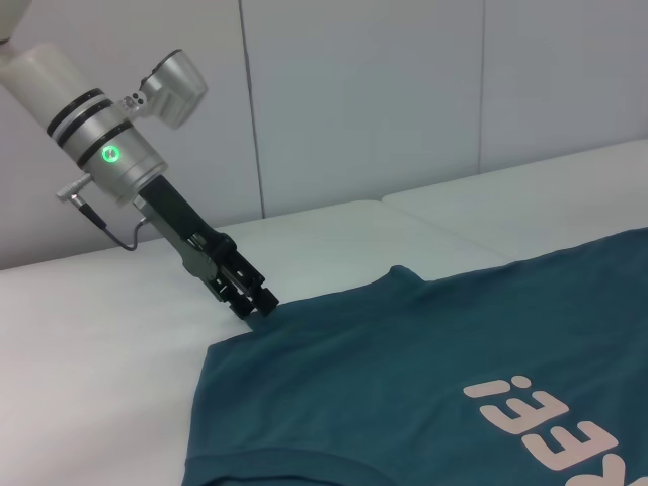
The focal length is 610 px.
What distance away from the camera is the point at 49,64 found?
0.440m

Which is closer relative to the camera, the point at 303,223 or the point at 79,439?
the point at 79,439

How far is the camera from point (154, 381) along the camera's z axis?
1.637ft

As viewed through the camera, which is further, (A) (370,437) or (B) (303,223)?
(B) (303,223)

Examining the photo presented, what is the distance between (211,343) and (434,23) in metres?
0.625

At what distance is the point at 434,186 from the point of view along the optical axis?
0.990m

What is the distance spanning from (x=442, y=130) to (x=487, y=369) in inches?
23.47

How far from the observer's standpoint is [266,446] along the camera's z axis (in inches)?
15.94

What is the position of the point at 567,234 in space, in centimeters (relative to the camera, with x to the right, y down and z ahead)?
(28.6, -1.4, 74.3)

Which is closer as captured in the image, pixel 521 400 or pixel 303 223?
pixel 521 400

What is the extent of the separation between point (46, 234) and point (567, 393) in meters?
0.662

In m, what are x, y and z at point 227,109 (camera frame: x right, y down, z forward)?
(-0.141, -0.187, 0.848)

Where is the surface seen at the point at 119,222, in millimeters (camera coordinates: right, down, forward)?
(-285, -32, 839)

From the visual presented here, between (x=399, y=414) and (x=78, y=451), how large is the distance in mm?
221

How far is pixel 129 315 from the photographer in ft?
2.025

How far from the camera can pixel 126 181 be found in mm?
461

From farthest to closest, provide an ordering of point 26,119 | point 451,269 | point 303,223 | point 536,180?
point 536,180
point 303,223
point 26,119
point 451,269

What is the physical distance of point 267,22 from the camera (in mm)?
833

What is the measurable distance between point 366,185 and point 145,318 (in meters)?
0.466

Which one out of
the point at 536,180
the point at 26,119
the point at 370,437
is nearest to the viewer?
the point at 370,437

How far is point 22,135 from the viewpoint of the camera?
29.83 inches

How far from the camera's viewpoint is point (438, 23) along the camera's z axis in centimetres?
93.2

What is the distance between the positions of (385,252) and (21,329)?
1.297ft
